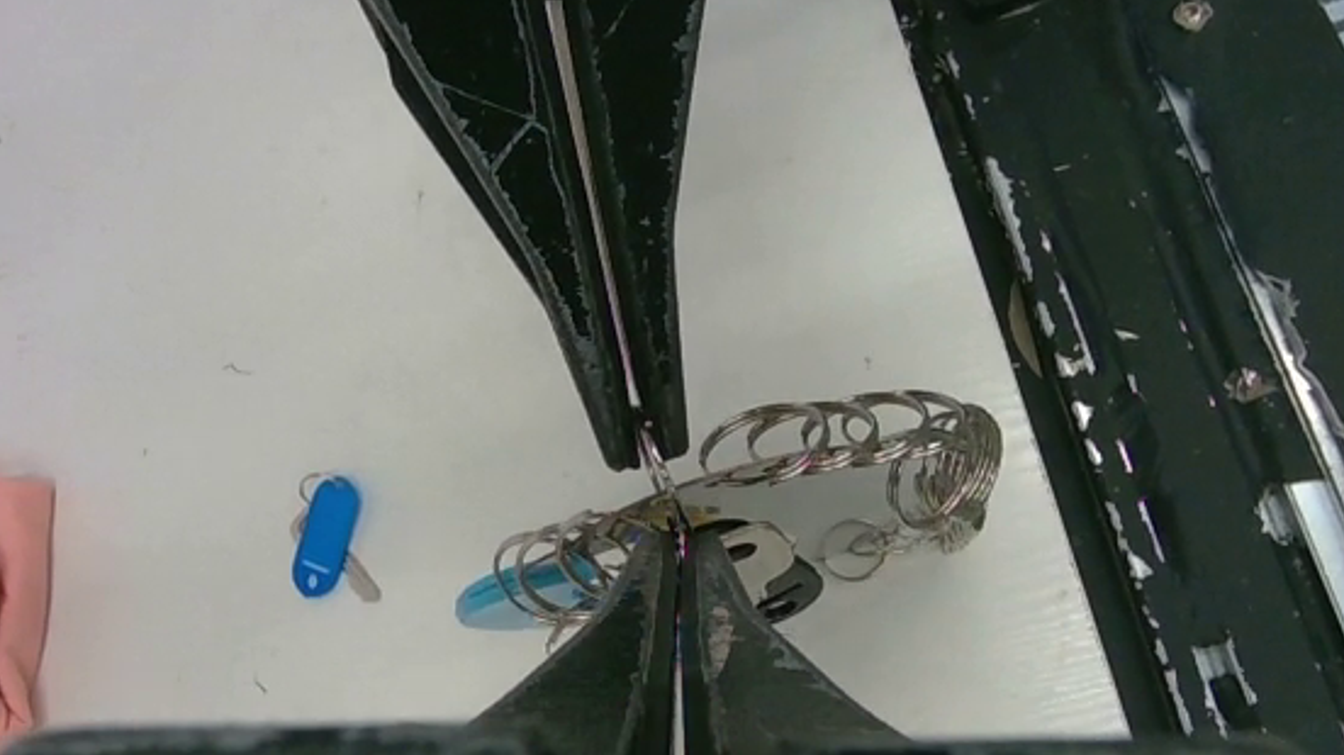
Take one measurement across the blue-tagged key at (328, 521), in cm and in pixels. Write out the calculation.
Real span ≈ 4.7 cm
Edge pixels: (312, 594), (338, 478)
Span in the image = √((338 - 312)² + (594 - 478)²) = 119 px
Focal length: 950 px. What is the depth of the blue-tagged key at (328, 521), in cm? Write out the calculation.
Depth = focal length × real span / span in the image = 950 × 4.7 / 119 = 37.5 cm
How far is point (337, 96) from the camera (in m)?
0.430
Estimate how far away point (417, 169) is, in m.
0.405
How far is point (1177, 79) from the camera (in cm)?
30.7
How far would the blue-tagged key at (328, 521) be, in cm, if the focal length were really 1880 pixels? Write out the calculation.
Depth = focal length × real span / span in the image = 1880 × 4.7 / 119 = 74.3 cm
